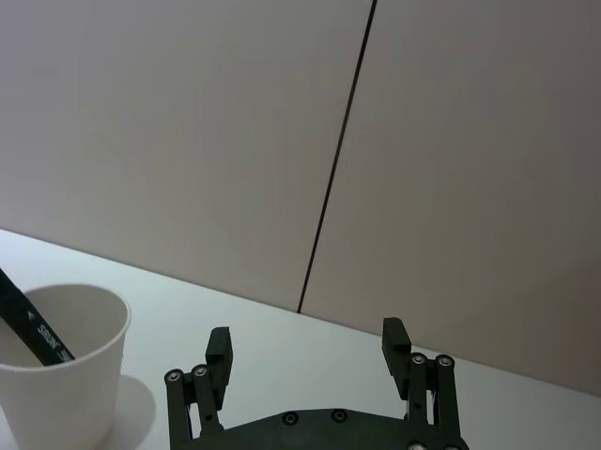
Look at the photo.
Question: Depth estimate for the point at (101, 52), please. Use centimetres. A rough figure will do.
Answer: Around 40 centimetres.

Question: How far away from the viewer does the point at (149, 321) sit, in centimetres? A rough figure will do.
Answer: Depth: 43 centimetres.

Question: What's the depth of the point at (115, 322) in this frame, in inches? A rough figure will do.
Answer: Depth: 11 inches.

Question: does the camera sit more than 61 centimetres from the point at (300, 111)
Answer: No

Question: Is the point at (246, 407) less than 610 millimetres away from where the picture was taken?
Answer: Yes

